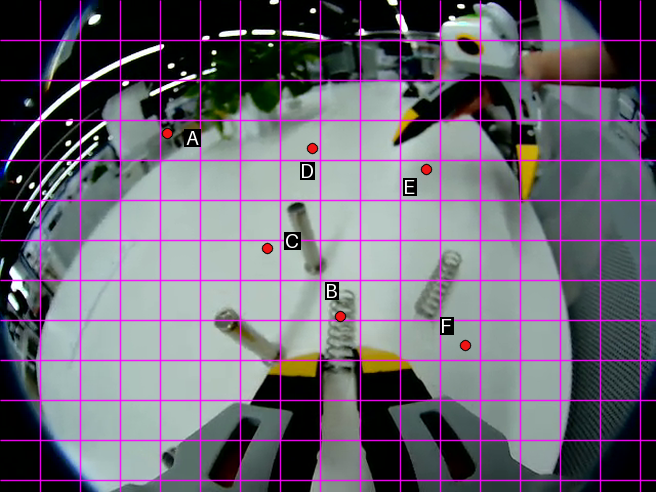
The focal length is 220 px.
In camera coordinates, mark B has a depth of 0.137 meters.
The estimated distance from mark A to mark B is 3.201 meters.
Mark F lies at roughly 0.108 meters from the camera.
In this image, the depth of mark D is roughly 0.341 meters.
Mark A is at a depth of 1.890 meters.
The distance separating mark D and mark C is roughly 0.230 meters.
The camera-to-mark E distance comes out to 0.246 meters.
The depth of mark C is 0.191 meters.
